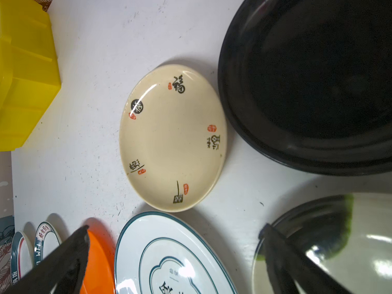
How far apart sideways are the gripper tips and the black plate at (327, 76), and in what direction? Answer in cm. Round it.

11cm right

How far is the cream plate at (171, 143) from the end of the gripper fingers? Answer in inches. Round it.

About 5in

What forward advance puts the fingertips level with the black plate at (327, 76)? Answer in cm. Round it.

About 7cm

